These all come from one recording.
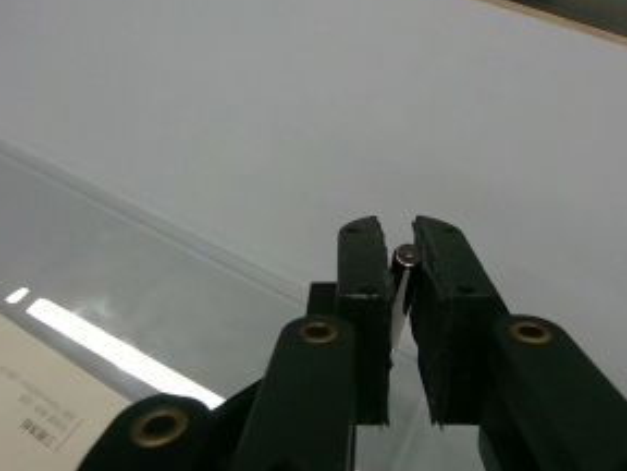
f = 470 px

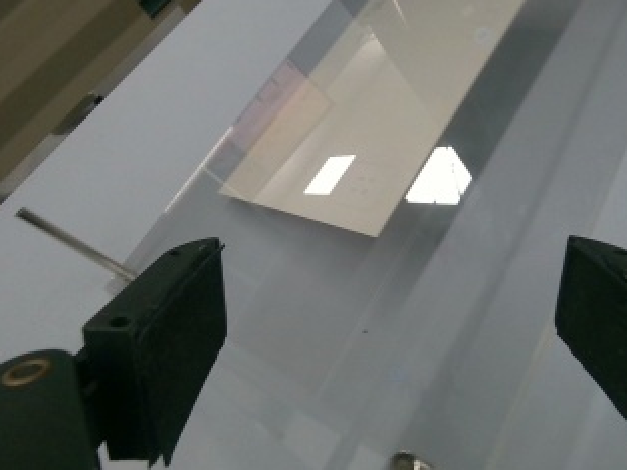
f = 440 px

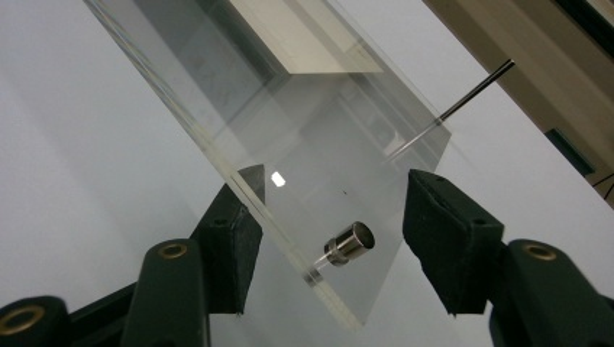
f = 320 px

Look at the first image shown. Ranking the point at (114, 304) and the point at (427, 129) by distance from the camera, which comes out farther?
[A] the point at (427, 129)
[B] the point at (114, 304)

[A] the point at (427, 129)

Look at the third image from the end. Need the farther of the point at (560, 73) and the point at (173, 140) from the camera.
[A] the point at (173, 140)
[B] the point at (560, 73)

[B] the point at (560, 73)

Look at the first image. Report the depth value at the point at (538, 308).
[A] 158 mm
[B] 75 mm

[A] 158 mm

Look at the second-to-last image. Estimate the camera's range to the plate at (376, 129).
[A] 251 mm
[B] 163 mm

[A] 251 mm

